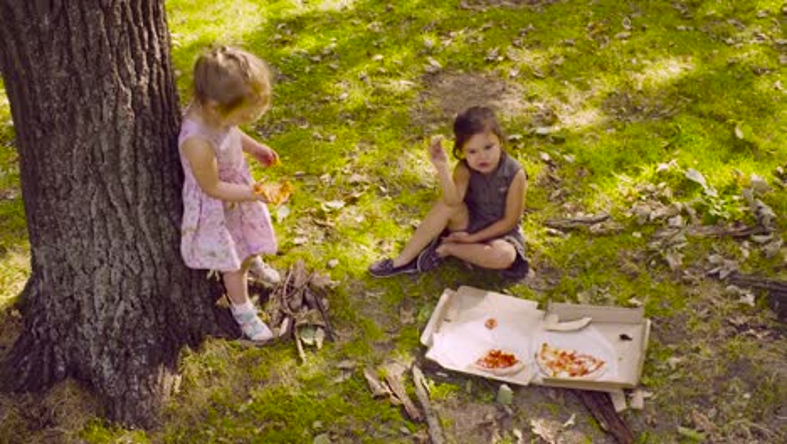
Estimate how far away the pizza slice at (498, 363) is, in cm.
441.8
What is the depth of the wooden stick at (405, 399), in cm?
430.1
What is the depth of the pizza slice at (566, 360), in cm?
441.0
